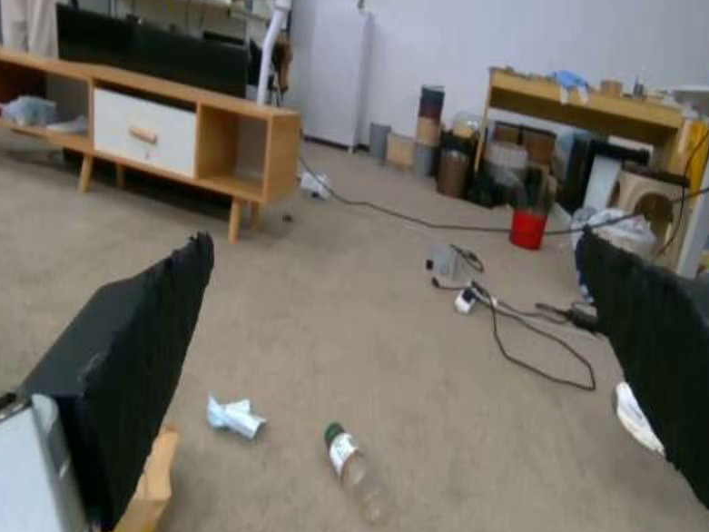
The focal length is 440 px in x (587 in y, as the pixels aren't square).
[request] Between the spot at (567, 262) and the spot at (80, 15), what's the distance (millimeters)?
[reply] 2623
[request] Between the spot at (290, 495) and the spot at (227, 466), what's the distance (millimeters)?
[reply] 124
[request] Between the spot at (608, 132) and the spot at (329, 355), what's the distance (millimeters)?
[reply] 3420
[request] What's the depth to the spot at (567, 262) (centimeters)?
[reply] 240
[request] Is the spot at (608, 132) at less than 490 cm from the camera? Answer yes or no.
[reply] yes
